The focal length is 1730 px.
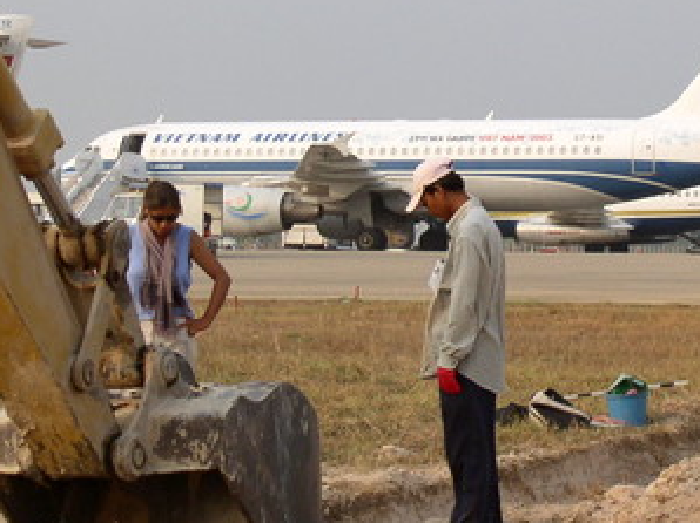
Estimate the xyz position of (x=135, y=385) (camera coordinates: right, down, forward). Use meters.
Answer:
(-0.69, 0.40, 5.71)

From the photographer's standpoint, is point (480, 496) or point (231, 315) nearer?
point (480, 496)

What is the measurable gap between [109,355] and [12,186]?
99 cm

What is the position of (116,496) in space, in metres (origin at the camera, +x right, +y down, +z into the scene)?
(-0.82, 0.83, 6.30)

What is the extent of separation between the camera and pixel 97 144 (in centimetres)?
4679

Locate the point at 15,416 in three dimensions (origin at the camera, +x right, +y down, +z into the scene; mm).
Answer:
(-983, 455, 5267)

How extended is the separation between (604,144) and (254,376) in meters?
32.0

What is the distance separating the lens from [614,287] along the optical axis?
26.1m

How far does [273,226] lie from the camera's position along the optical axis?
145 feet

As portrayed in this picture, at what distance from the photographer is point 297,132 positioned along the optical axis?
46.1 metres

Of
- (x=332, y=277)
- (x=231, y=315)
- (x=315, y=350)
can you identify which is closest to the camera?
(x=315, y=350)

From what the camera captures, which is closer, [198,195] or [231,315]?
[231,315]

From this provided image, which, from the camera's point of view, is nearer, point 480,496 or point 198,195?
point 480,496

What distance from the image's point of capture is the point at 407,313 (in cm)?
1898

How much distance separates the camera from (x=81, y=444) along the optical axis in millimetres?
5380

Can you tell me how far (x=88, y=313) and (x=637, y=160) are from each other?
126 feet

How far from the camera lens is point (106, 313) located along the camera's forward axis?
17.4 ft

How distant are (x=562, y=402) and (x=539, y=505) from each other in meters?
1.83

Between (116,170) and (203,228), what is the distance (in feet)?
10.8

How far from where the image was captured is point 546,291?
80.2 ft

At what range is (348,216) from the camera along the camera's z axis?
45407 mm

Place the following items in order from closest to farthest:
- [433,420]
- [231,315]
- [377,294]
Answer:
[433,420] → [231,315] → [377,294]

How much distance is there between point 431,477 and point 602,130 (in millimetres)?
35910
